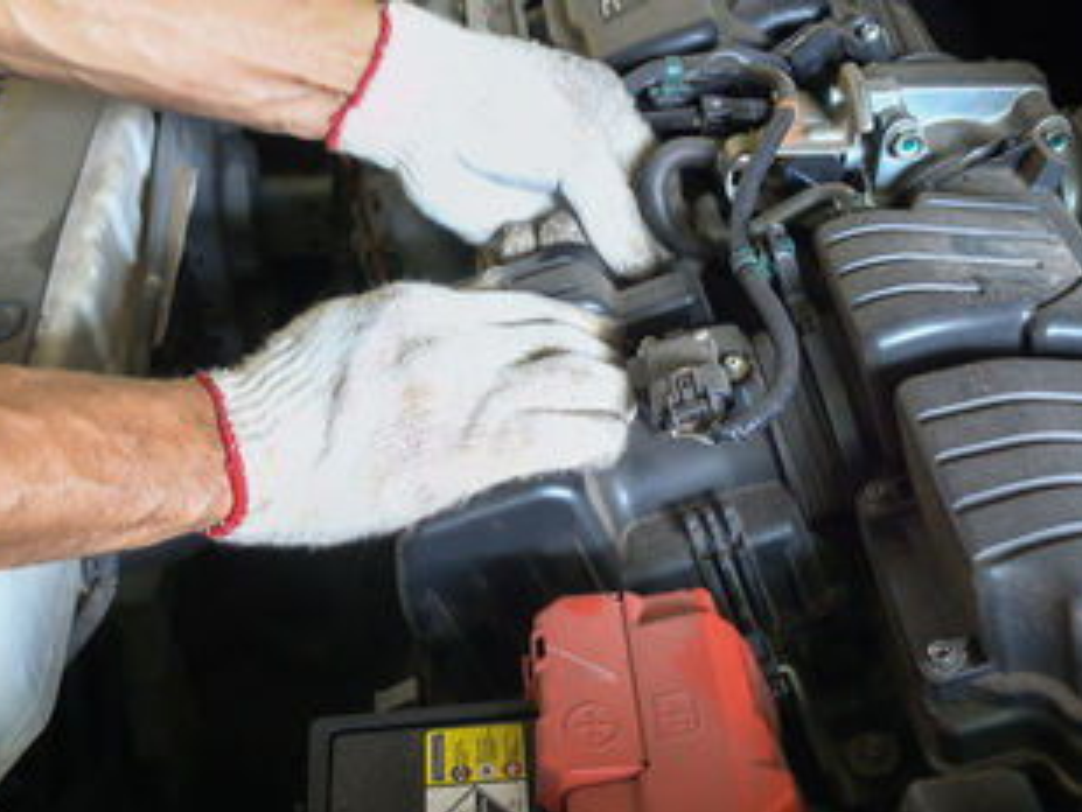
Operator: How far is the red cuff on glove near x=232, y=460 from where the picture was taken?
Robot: Estimated at 66.9 centimeters.
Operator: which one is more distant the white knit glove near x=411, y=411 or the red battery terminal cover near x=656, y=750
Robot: That would be the white knit glove.
